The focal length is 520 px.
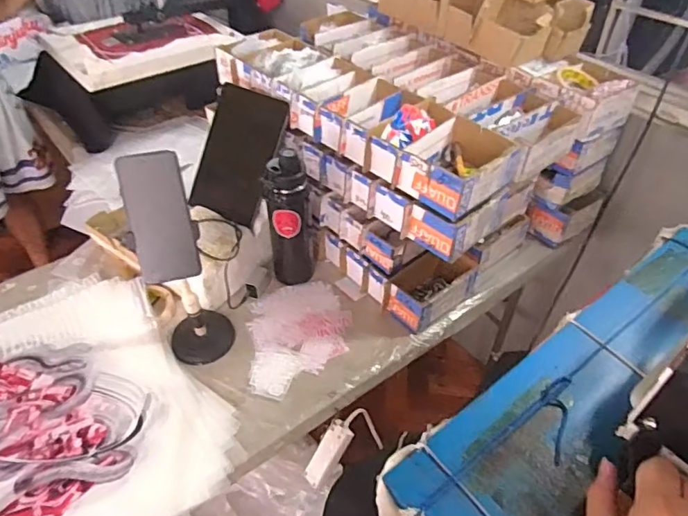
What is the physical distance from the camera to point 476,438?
51.3cm

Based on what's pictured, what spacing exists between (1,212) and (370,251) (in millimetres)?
1336

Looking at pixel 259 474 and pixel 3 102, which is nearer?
pixel 259 474

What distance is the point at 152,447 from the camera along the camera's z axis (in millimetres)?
777

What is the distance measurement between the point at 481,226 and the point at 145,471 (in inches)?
25.08

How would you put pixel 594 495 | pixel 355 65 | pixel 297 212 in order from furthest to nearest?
pixel 355 65 > pixel 297 212 > pixel 594 495

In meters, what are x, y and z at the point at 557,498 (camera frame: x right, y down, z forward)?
(0.196, 0.221, 0.469)

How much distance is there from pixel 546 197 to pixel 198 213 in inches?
27.76

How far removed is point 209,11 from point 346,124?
132.2 cm

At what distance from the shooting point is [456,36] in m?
1.117

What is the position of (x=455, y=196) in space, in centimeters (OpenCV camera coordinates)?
(16.6, -9.2, 76.8)

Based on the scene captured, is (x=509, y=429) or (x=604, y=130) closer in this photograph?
(x=509, y=429)

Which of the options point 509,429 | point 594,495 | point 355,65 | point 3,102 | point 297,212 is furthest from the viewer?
point 3,102

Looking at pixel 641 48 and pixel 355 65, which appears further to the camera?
pixel 641 48

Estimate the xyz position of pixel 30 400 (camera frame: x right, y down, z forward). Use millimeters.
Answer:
(-500, 229, 838)

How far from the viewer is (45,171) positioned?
176.0cm

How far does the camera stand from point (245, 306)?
98.7 cm

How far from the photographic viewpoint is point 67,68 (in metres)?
1.475

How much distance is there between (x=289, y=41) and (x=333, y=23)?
17.6 cm

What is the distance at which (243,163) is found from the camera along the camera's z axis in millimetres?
1103

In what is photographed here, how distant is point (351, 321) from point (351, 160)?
294 mm

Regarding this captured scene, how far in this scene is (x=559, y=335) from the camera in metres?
0.617

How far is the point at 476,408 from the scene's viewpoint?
0.546 meters
